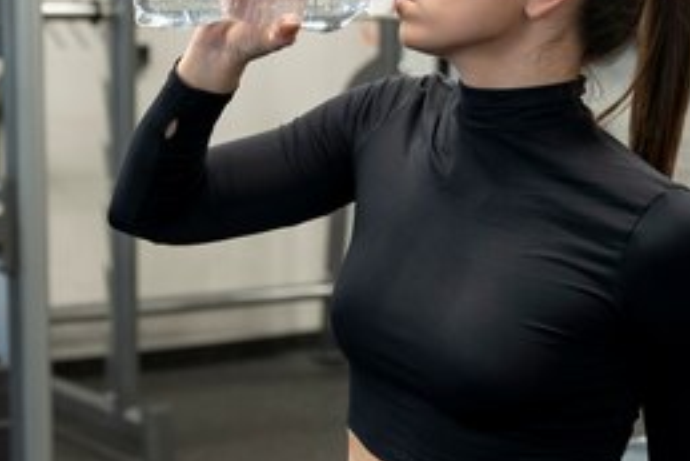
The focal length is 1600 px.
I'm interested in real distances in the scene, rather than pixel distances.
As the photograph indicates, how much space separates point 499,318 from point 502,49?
0.22m

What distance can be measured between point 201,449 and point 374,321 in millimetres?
3572

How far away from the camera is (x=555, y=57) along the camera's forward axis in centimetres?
133

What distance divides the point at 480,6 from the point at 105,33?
448cm

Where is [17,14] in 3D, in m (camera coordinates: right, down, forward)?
(-0.69, -0.45, 3.35)

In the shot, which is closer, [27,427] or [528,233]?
[528,233]

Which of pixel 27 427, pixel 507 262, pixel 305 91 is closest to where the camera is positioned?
pixel 507 262

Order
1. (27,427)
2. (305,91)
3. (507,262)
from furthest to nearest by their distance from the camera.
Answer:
1. (305,91)
2. (27,427)
3. (507,262)

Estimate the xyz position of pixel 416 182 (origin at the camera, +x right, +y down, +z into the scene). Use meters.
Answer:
(0.06, -0.04, 1.37)

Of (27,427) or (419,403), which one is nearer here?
(419,403)

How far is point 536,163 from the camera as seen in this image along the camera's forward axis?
1310mm

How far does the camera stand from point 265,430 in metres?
5.07

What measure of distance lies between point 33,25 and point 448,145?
2.16 m

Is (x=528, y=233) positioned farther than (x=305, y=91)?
No

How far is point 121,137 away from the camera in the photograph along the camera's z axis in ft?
14.9

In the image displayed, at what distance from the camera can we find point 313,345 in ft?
20.9

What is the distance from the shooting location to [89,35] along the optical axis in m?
5.64

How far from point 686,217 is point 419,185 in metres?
0.23

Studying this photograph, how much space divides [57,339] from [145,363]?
1.34 ft

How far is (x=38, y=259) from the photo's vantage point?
11.3ft

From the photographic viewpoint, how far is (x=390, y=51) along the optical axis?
553 cm

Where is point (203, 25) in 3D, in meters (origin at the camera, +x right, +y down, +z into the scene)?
(-0.12, -0.17, 1.37)

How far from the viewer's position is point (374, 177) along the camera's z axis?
1.43m
